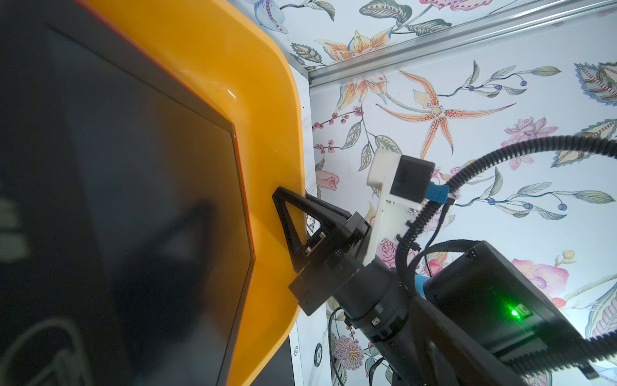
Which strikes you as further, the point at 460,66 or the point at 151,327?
the point at 460,66

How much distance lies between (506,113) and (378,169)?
1.485 ft

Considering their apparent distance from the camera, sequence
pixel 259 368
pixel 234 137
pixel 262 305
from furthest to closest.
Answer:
pixel 234 137, pixel 262 305, pixel 259 368

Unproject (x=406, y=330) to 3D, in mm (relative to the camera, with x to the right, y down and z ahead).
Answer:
(81, 106, 172)

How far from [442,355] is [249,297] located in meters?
0.181

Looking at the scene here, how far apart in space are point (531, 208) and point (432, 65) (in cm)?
33.9

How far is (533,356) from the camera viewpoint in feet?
0.430

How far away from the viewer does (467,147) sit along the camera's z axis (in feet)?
1.512

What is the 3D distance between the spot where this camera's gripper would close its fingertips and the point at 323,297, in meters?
0.075

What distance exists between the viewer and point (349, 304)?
7.12 inches

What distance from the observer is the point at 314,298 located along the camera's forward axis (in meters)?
0.167

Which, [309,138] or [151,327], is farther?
[309,138]

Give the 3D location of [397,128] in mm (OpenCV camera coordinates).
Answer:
(219, -133, 515)

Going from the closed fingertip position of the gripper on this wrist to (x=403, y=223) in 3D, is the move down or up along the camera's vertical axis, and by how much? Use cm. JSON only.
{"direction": "up", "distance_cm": 2.3}

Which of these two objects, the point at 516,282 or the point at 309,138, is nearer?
the point at 516,282

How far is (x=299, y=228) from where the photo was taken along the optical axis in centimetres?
22.1

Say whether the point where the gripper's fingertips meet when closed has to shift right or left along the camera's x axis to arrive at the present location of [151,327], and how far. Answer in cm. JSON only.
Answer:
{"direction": "left", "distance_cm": 5.4}

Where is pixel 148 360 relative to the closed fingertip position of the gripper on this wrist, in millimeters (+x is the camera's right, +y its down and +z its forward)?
(-49, 0, -28)

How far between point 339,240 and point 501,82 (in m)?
0.503

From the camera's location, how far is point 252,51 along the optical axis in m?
0.181

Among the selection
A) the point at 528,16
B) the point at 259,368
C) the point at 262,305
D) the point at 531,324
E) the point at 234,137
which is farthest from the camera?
the point at 528,16

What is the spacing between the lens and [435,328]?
0.255ft

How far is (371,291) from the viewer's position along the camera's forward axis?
17.9 cm

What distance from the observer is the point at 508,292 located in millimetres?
137

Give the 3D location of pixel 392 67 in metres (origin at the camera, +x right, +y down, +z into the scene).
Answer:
(0.205, -0.266, 0.509)

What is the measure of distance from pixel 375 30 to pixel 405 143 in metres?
0.231

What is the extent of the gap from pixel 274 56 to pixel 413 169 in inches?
5.54
